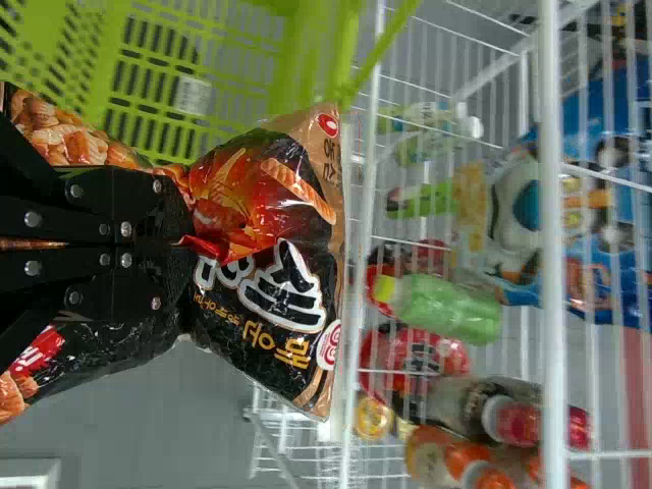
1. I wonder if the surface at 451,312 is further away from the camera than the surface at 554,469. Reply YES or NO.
YES
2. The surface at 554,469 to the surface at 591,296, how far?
22.6 centimetres
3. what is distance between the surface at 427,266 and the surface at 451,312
11.9 centimetres
